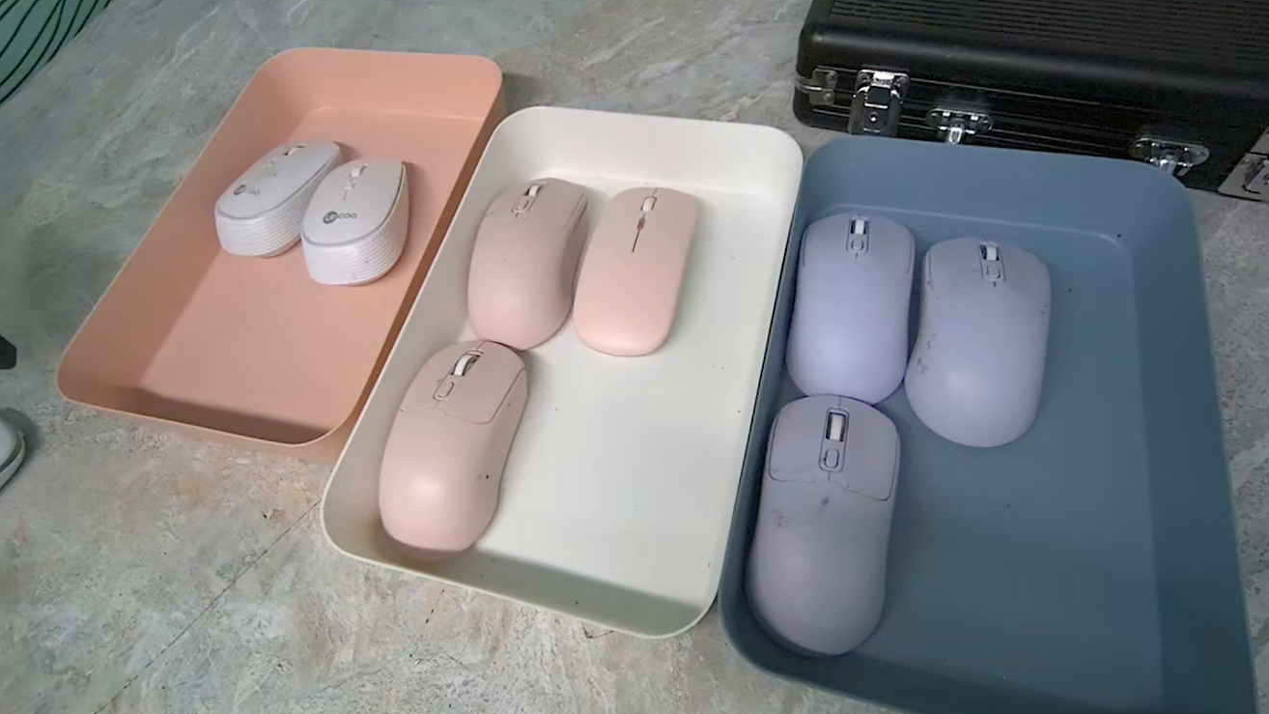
### Which side border of the image, right or left, has less space between it and the black latched case at [1113, 12]?
right

### If the camera were level and pointing due south, would the black latched case at [1113, 12] be toward the west or east?
west

